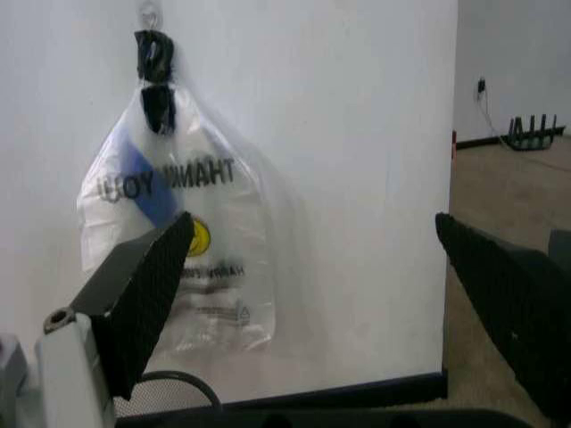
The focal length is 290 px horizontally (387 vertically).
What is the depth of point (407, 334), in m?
0.597
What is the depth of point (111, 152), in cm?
46.9
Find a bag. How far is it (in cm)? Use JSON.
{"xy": [163, 164], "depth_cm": 50.2}
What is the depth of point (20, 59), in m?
0.475
